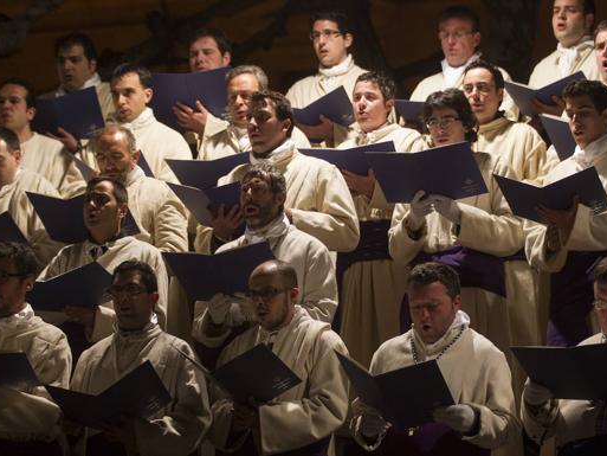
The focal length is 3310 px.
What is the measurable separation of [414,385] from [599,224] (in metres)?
2.01

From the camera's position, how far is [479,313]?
14677 millimetres

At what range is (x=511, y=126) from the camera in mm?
15843

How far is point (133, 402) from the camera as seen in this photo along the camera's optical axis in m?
12.8

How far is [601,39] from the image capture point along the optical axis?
15.7 metres

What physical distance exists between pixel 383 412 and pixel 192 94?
18.8 ft

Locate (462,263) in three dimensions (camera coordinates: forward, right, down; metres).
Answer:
(14.69, 0.70, 0.16)

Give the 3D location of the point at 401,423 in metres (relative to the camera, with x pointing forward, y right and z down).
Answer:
(12.17, 0.36, 0.72)

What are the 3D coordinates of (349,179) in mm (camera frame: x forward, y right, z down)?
(15580, 217, -229)

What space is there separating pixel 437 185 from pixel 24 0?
29.5ft

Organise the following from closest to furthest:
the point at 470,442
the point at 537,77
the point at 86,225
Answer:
the point at 470,442
the point at 86,225
the point at 537,77

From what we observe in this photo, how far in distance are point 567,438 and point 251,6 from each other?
31.8ft

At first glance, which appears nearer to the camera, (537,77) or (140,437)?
(140,437)

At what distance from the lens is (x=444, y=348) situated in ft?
42.1

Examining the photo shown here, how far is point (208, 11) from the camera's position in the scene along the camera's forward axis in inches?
839

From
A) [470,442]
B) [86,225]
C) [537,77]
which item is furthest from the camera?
[537,77]

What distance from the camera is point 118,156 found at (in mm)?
16213

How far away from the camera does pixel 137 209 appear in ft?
52.9

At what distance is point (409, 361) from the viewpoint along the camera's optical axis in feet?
42.4

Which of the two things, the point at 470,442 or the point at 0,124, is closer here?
the point at 470,442

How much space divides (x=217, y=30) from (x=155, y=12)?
265 centimetres

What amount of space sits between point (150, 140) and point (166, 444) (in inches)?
194
